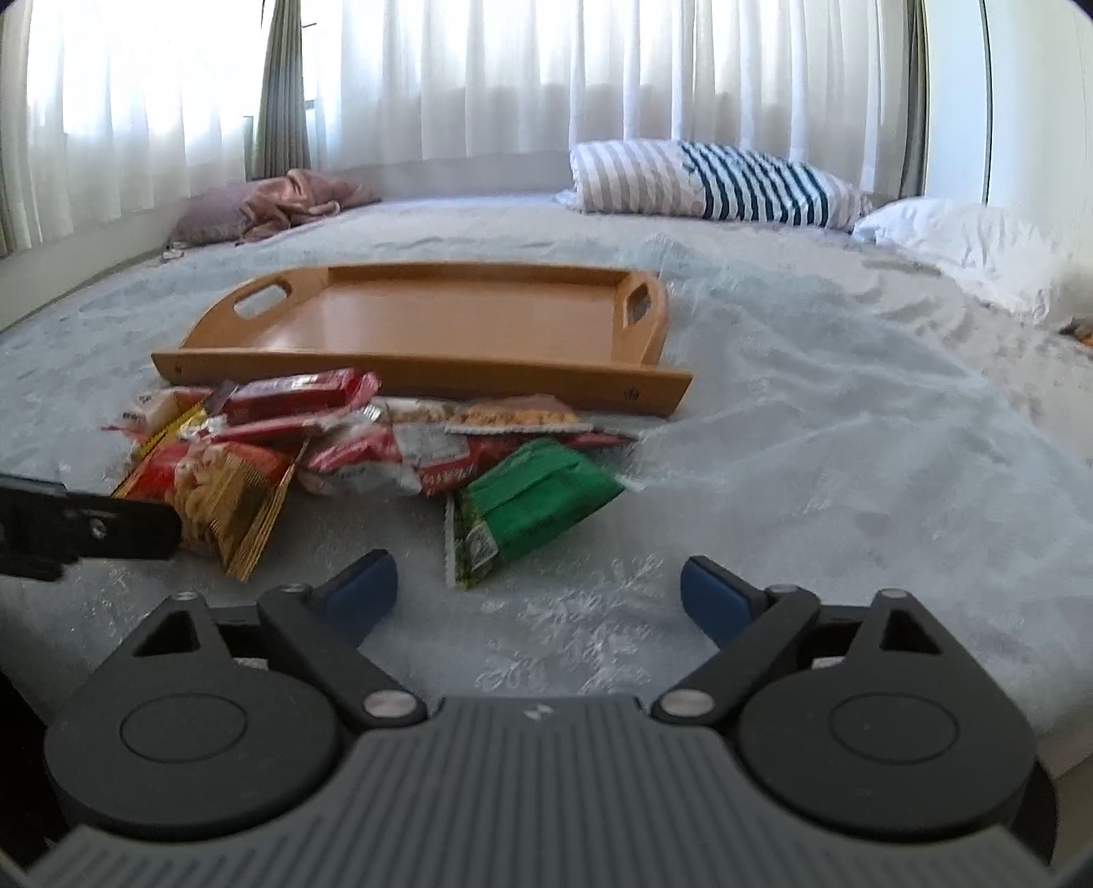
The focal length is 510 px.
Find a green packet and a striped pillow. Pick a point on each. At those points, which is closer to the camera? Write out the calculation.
Green packet: pixel (535, 503), depth ~ 16.8 cm
Striped pillow: pixel (716, 181), depth ~ 116.2 cm
Compare the depths: 16.8 < 116.2
Answer: green packet
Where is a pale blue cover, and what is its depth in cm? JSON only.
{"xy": [820, 423], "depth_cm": 25.1}
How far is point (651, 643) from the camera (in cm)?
14.3
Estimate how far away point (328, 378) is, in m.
0.23
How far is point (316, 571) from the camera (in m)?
0.17
